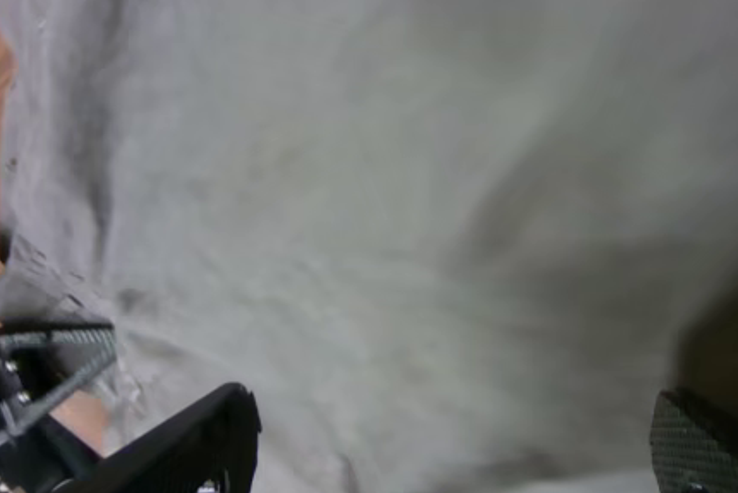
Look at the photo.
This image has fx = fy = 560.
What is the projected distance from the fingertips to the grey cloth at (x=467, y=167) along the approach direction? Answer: 0.070 metres more.
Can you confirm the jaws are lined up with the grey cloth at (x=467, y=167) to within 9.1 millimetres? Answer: no
